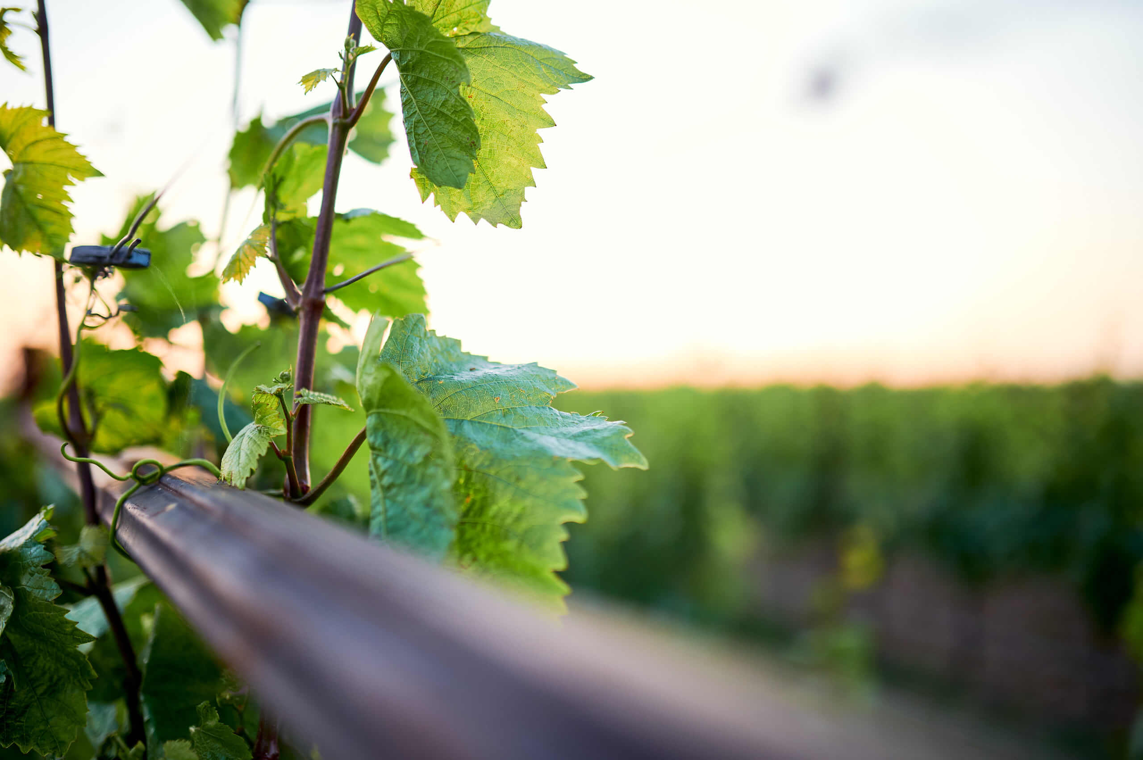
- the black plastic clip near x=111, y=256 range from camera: 34 centimeters
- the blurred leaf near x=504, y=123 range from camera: 33 centimeters
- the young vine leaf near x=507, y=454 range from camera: 27 centimeters
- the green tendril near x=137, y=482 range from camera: 31 centimeters
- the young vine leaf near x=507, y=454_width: 11 centimeters
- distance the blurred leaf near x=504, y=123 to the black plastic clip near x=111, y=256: 18 centimeters
